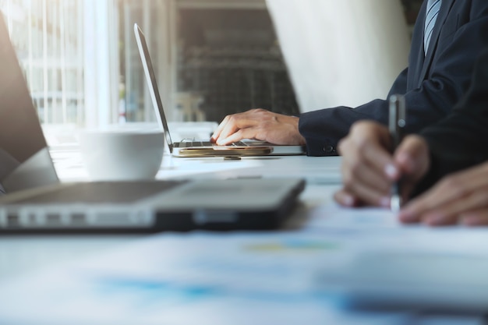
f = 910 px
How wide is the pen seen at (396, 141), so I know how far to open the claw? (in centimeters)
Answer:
0.9 centimetres.
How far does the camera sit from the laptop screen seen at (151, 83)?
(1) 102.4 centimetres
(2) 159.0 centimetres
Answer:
(2) 159.0 centimetres
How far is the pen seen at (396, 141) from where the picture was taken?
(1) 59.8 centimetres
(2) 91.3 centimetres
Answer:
(2) 91.3 centimetres
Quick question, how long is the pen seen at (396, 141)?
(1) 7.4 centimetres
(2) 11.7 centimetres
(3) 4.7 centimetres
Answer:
(2) 11.7 centimetres
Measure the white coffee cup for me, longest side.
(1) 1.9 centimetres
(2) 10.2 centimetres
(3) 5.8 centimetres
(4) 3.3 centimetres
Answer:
(2) 10.2 centimetres
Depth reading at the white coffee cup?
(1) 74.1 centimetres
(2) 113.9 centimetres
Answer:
(2) 113.9 centimetres
